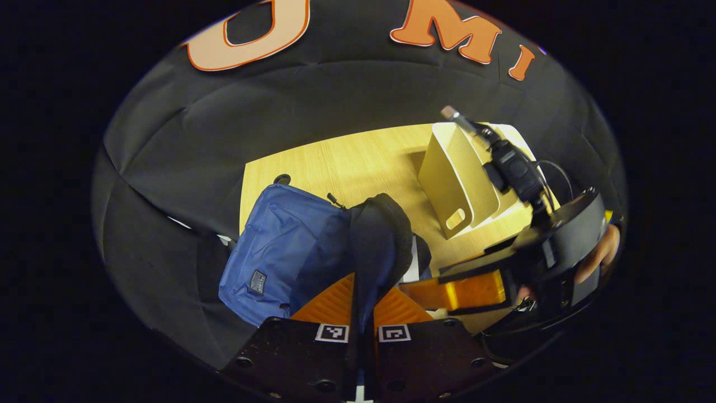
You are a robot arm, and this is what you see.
Along the camera's viewing axis, the blue schoolbag at (280,252) is 298 mm out.
Along the camera's viewing axis, the table at (358,163) is 518 mm out.
Along the camera's viewing axis, the spot at pixel (274,238) is 306 mm out.
Along the camera's viewing axis, the spot at pixel (285,83) is 307 mm out.
Along the camera's viewing axis, the spot at pixel (323,148) is 554 mm out.
